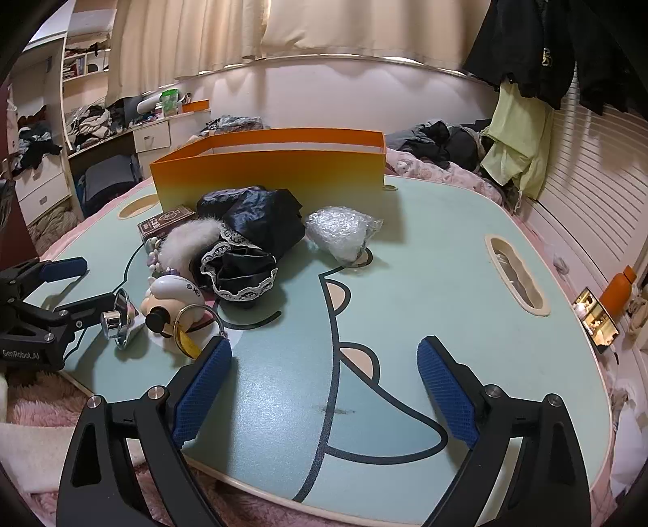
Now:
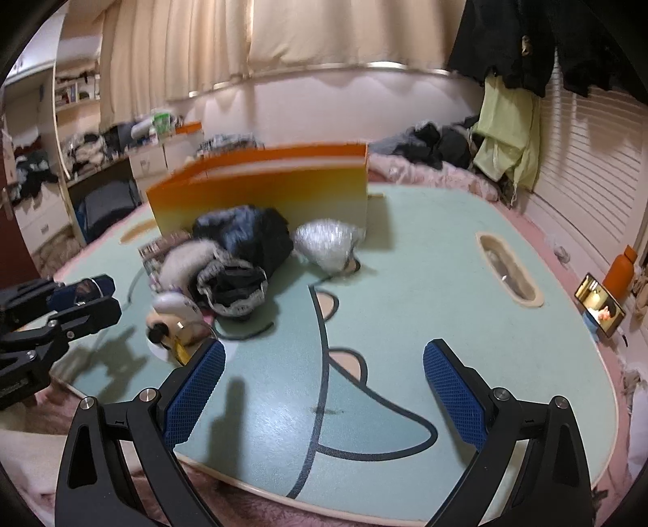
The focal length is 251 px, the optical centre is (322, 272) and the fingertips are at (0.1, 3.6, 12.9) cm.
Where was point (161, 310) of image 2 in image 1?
[162, 294]
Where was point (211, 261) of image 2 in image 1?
[217, 242]
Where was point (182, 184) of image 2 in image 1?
[188, 159]
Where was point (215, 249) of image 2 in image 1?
[222, 230]
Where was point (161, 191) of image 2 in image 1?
[165, 164]
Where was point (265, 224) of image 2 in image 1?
[278, 207]
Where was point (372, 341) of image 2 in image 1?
[383, 338]
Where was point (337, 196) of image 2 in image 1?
[353, 183]
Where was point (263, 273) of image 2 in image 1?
[273, 258]
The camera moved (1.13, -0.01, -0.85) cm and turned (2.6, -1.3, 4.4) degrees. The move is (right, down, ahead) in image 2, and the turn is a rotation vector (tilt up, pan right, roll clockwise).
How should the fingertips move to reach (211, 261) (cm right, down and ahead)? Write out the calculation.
Match in image 1: (217, 242)
Lens distortion: too large to triangulate
Estimated depth ≈ 15.7 cm
Right of the camera ≈ -7.5 cm
Down from the camera ≈ -0.7 cm
From the fingertips = (right, down, depth) - fingertips = (-7.5, -0.7, 15.7) - (0.1, 3.6, 12.9) = (-7.6, -4.3, 2.8) cm
Would closing now pinch that exact spot? no
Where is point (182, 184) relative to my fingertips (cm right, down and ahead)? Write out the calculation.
Match in image 1: (188, 159)
Lens distortion: too large to triangulate
Estimated depth ≈ 20.8 cm
Right of the camera ≈ -13.8 cm
Down from the camera ≈ -8.6 cm
From the fingertips = (right, down, depth) - fingertips = (-13.8, -8.6, 20.8) - (0.1, 3.6, 12.9) = (-13.9, -12.2, 7.9) cm
Would closing now pinch that exact spot? no
